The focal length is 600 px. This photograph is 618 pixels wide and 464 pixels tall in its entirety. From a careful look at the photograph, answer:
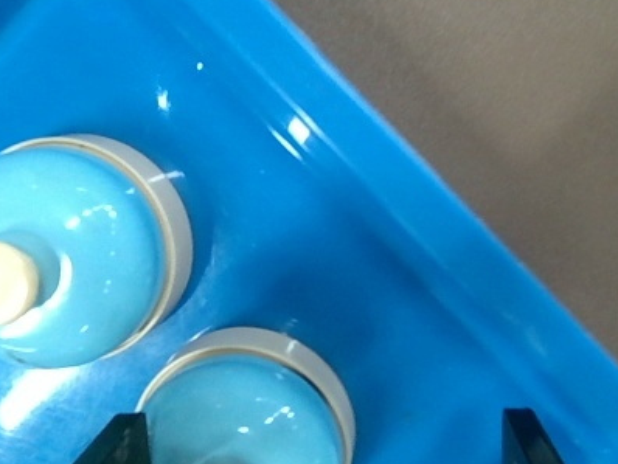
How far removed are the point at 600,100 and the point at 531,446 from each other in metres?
0.09

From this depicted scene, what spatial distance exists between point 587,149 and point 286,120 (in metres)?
0.08

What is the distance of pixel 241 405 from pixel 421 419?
0.198 ft

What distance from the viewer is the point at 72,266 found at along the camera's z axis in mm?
145

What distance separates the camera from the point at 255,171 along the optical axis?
172mm

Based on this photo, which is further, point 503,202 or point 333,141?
point 503,202

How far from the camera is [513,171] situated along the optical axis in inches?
6.47

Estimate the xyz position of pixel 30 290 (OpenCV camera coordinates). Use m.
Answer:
(-0.062, 0.013, 0.141)

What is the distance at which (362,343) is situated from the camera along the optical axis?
0.18m

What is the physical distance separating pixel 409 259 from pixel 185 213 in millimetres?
65

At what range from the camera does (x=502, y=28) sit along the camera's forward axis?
0.16 metres

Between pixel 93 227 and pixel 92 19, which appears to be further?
pixel 92 19

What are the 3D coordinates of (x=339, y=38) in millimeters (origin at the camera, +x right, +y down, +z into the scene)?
(8, -54, 165)

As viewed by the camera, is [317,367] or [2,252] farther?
[317,367]

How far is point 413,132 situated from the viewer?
16.7 centimetres

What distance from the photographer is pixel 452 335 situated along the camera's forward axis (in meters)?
0.17

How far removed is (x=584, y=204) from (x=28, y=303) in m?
0.14

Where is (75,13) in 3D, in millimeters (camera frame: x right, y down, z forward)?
(-65, -61, 171)

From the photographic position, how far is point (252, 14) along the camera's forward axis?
0.447 ft

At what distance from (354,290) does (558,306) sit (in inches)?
2.31

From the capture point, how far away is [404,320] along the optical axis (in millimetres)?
175
